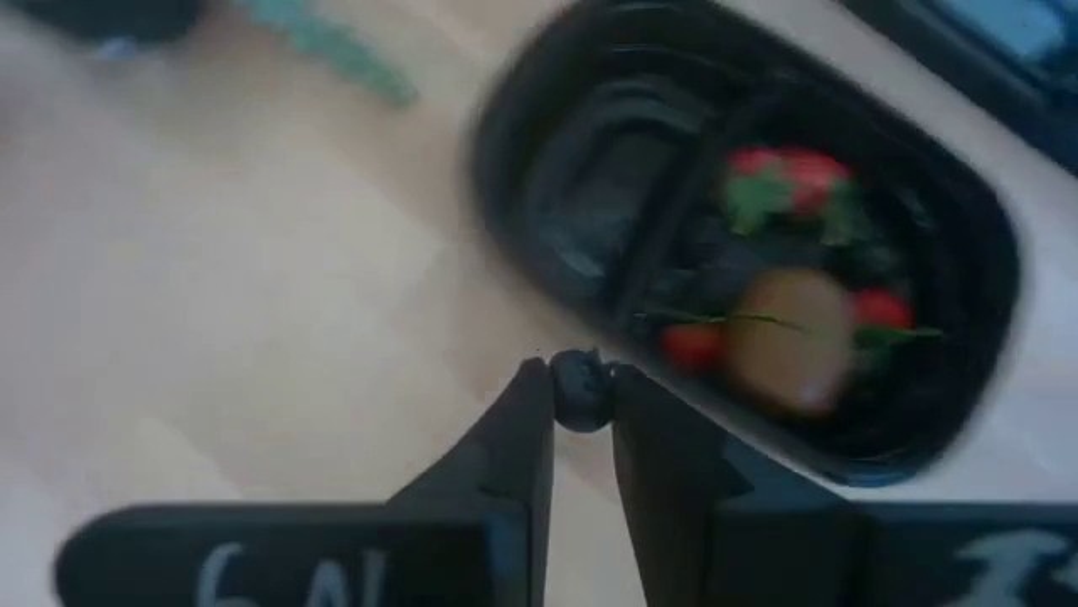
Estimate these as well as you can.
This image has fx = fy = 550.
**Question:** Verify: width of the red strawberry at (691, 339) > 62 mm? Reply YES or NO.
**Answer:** NO

